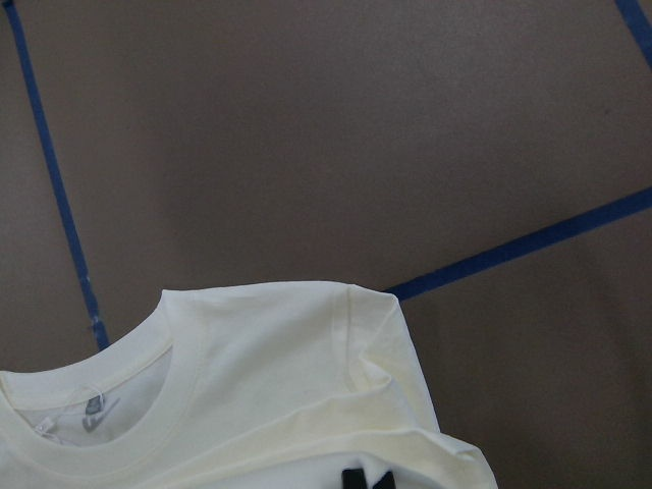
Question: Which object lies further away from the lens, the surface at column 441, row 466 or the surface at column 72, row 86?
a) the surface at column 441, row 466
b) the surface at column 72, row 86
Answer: b

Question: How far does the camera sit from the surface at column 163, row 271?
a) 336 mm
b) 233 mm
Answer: a

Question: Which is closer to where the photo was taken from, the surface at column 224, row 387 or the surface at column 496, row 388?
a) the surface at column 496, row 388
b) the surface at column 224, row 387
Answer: a

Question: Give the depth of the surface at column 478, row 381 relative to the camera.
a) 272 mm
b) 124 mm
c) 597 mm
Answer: a

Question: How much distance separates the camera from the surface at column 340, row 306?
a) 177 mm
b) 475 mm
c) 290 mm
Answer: c

